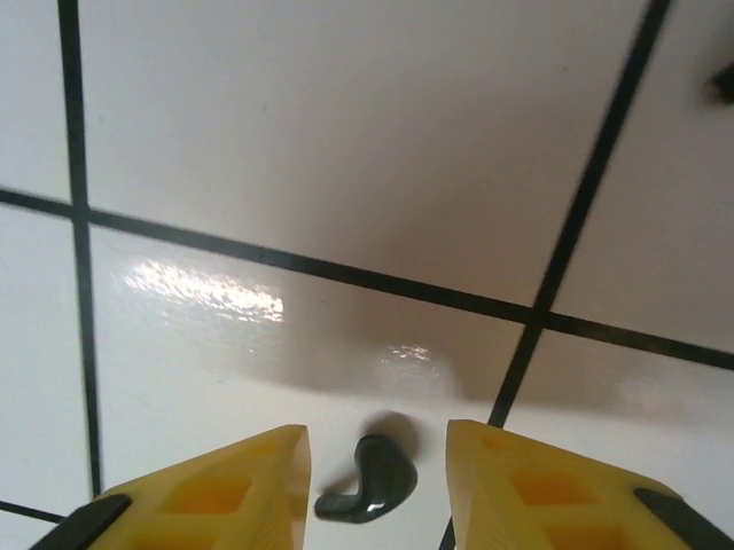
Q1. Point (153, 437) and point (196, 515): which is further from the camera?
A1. point (153, 437)

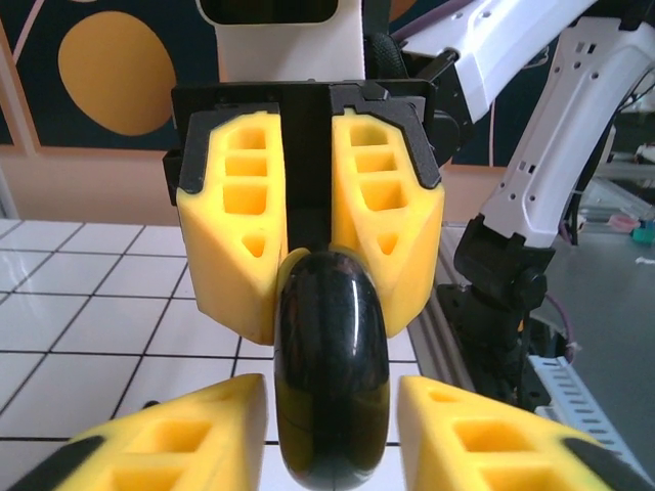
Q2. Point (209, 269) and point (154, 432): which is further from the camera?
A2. point (209, 269)

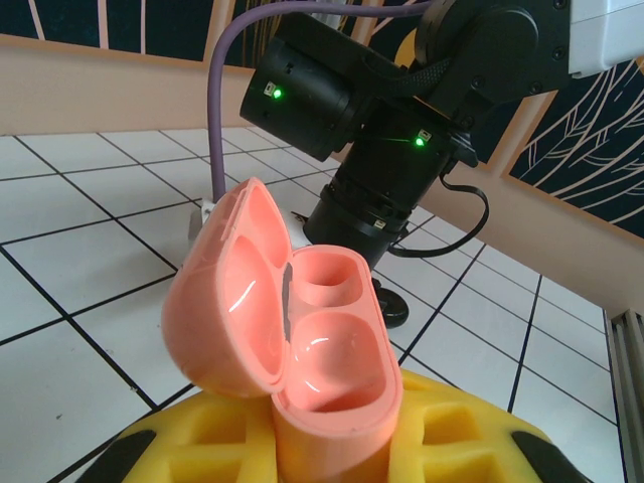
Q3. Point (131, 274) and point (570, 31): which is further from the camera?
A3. point (131, 274)

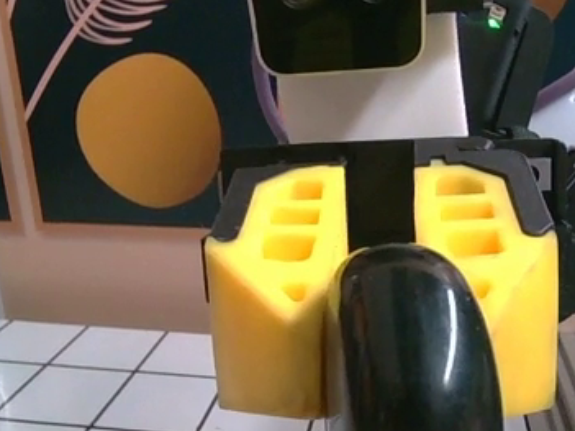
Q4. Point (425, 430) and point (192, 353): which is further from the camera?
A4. point (192, 353)

